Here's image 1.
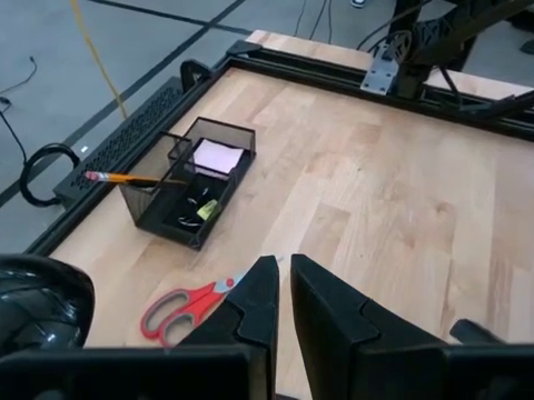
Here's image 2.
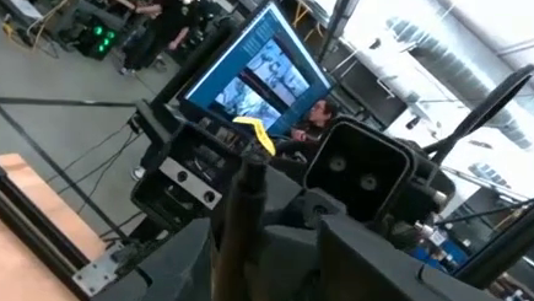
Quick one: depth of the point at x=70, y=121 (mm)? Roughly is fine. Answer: 3152
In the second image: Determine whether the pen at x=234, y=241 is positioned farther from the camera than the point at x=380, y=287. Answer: yes
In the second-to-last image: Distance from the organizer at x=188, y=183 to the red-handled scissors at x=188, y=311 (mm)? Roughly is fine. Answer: 187
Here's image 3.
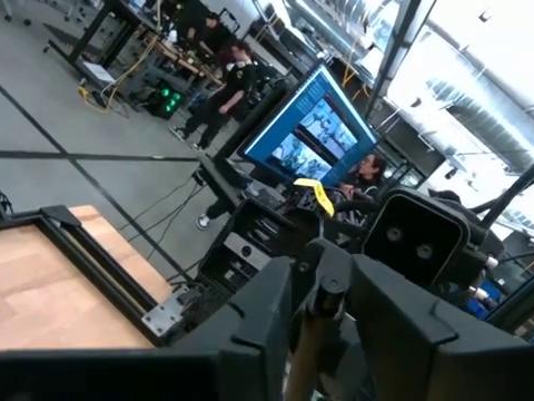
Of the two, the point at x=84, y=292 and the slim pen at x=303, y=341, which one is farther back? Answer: point at x=84, y=292
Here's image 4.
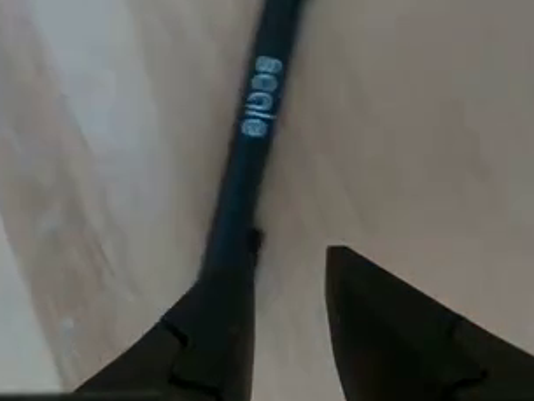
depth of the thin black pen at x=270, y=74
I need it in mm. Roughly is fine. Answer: 131
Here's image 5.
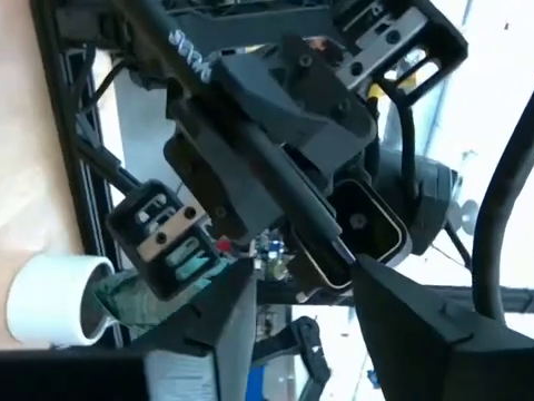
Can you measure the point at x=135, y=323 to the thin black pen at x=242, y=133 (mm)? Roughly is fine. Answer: 326
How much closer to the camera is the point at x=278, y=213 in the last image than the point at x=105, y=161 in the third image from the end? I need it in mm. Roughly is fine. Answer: 2915
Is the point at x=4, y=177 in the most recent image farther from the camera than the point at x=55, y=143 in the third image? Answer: no
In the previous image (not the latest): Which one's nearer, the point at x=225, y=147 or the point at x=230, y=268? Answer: point at x=230, y=268
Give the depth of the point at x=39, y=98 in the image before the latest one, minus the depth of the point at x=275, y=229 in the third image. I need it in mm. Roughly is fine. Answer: -87
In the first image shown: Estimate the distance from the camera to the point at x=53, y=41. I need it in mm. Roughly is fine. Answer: 2605
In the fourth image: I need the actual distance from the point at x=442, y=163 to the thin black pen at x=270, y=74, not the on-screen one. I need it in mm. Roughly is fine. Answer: 47
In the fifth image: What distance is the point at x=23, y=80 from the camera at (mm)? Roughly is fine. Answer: 362
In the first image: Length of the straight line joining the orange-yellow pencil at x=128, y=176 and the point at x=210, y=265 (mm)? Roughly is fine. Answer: 153
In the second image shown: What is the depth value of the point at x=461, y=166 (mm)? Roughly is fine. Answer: 4868
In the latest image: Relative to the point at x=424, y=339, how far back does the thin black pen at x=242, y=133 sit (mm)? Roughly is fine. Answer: 54
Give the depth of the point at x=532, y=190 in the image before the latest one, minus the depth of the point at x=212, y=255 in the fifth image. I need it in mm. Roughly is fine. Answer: -36
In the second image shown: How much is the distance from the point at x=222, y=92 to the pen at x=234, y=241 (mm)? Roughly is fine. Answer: 1261
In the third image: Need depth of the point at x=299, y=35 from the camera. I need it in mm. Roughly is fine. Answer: 4922
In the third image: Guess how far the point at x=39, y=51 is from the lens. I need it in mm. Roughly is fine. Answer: 3888
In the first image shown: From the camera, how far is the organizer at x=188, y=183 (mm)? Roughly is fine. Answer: 515
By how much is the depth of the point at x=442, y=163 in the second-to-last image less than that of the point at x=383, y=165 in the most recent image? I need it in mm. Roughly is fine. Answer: 93
